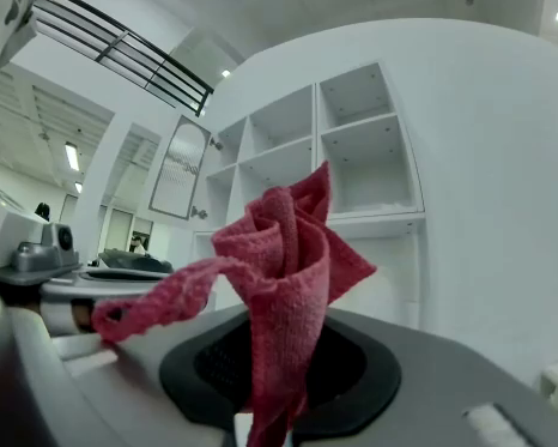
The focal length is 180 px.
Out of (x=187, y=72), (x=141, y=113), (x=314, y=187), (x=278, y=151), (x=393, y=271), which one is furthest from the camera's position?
(x=187, y=72)

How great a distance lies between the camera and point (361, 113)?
2.359ft

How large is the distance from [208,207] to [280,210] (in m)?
0.942

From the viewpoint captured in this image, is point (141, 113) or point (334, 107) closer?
point (334, 107)

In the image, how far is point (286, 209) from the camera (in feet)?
0.328

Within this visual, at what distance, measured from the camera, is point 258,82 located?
1445 millimetres

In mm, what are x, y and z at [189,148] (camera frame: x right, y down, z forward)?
(-481, -400, 876)

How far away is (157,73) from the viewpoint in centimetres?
182.6

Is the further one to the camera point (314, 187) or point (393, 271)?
point (393, 271)

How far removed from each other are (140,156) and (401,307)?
10.448 feet

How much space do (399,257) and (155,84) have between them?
3227 mm

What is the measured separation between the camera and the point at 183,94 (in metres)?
2.119

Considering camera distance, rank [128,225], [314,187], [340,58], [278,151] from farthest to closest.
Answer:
[128,225], [340,58], [278,151], [314,187]

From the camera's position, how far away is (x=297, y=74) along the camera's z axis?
1105 mm

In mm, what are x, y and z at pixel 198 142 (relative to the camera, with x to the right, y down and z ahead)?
(-454, -450, 915)

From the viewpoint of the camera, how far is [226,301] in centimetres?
68.8

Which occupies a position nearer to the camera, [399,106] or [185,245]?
[399,106]

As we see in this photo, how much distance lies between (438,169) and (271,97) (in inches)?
48.14

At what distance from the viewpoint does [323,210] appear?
0.110m

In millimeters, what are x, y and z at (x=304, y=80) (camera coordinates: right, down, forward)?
(169, -978, 1037)

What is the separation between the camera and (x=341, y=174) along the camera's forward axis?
0.694m

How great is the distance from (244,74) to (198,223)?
6.262 ft

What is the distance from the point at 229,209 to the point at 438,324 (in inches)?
33.84
